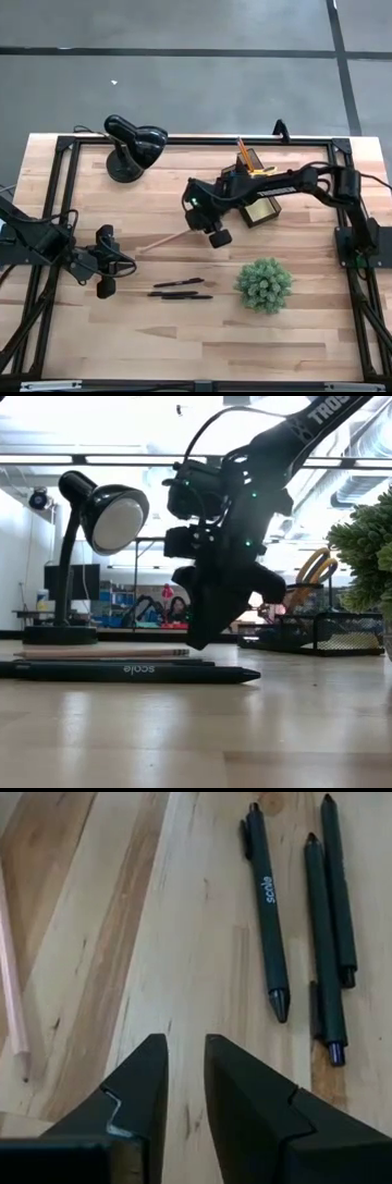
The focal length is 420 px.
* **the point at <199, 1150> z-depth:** 6.3in.
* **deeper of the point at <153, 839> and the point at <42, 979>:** The point at <153, 839>.
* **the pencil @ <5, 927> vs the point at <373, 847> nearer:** The pencil @ <5, 927>.
